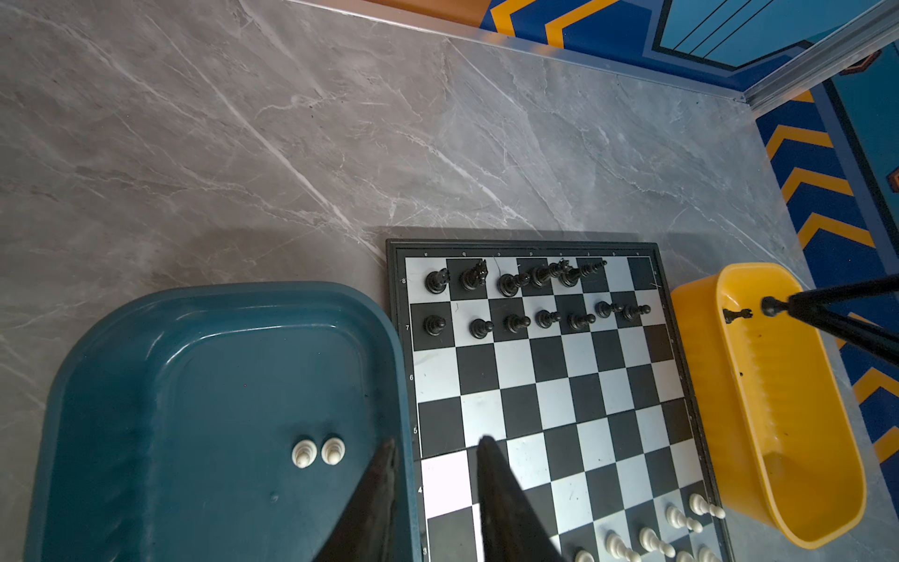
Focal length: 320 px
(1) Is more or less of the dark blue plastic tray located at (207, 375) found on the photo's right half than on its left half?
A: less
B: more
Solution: A
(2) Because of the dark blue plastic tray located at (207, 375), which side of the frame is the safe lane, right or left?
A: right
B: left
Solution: A
